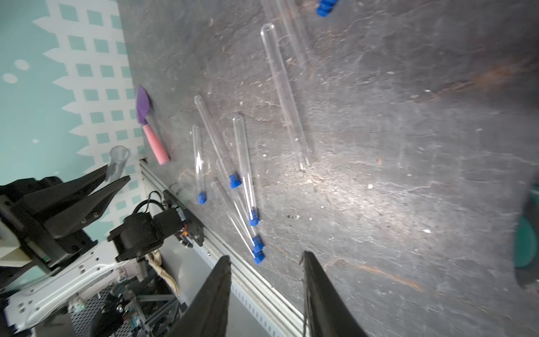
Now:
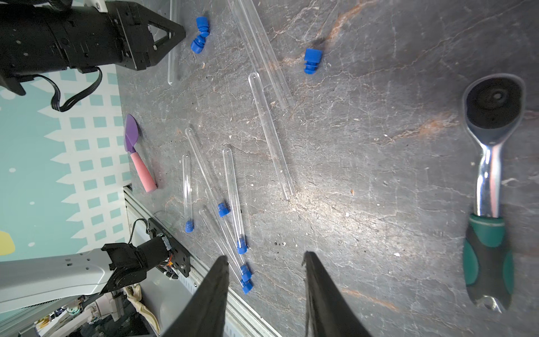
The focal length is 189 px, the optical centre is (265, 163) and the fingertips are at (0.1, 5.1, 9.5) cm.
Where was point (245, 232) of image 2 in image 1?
[257, 205]
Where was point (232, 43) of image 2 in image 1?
out of view
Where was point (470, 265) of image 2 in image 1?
[524, 245]
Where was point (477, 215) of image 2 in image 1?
out of view
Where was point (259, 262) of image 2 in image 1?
[271, 234]
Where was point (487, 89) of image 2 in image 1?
out of view
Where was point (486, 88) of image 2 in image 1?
out of view
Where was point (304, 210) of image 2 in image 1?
[320, 182]
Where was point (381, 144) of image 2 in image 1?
[420, 102]
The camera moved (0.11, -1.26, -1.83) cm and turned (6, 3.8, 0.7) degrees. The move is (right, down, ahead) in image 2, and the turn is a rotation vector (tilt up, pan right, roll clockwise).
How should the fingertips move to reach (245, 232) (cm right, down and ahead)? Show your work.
Match in image 1: (257, 205)
Lens distortion: small
With the camera's turn undone = (257, 205) rotated by (-6, -3.8, -0.7) degrees = (245, 227)
Shift in y = 227 - 232 = -5 px, too small to triangulate
Depth ≈ 31.1 cm
Right of the camera ≈ -3.2 cm
Down from the camera ≈ 10.7 cm
From the fingertips = (right, down, depth) - fingertips = (-3.2, 10.7, 31.1) - (0.1, 5.1, 9.5) = (-3.3, 5.6, 21.6) cm
Is that point where the fingertips would close? no
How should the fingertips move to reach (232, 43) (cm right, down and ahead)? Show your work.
Match in image 1: out of view, so can't triangulate
Depth ≈ 25.2 cm
Right of the camera ≈ -4.3 cm
Down from the camera ≈ -14.9 cm
From the fingertips = (right, down, depth) - fingertips = (-4.3, -14.9, 25.2) - (0.1, 5.1, 9.5) = (-4.4, -20.0, 15.7) cm
Is that point where the fingertips would close? no
